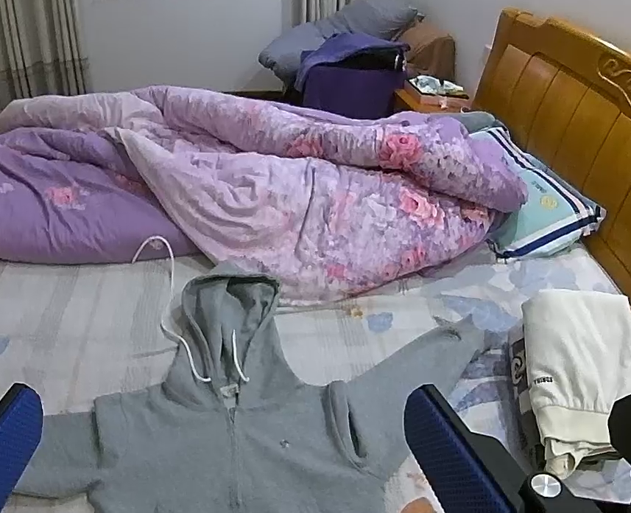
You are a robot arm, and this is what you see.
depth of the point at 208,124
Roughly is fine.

1323 mm

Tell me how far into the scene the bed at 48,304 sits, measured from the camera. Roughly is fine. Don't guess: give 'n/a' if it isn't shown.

897 mm

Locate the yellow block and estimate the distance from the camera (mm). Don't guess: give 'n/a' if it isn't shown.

n/a

